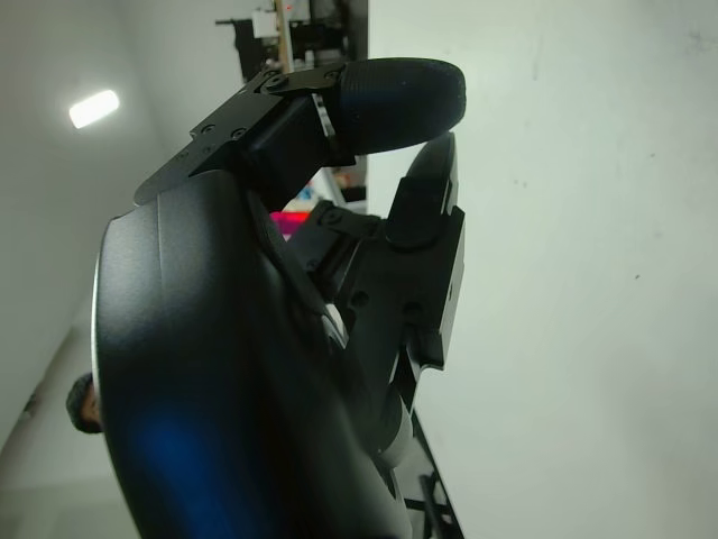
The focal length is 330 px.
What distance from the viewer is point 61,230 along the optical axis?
93.47 inches

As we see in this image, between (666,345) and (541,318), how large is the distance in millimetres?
84

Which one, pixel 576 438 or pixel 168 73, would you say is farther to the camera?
pixel 168 73

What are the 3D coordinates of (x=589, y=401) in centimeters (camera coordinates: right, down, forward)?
(15.1, 8.9, 21.0)

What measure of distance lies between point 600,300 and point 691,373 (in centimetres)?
5.3

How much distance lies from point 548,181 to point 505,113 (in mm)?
64

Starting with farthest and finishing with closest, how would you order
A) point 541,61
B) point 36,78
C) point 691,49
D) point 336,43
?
point 336,43, point 36,78, point 541,61, point 691,49

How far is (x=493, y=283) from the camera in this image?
0.964 ft

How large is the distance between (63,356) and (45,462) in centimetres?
69.3

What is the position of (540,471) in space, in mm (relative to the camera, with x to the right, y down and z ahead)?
(156, 172, 271)

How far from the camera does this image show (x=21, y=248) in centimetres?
209.9

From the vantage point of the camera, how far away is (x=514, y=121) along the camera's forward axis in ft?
0.765

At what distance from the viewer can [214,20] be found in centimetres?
293.5

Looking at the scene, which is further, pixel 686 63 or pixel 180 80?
pixel 180 80

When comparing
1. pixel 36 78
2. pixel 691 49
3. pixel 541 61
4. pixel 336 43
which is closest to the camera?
pixel 691 49

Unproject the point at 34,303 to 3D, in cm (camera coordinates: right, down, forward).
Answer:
(-206.6, 28.1, 214.3)

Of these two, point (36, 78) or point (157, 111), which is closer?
point (36, 78)

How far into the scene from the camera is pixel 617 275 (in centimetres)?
17.7

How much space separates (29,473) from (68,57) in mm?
2850

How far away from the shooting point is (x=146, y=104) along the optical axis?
332.2cm

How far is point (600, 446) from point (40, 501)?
2.581 m

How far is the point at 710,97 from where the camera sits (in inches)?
4.86

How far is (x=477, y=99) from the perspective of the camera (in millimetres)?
271
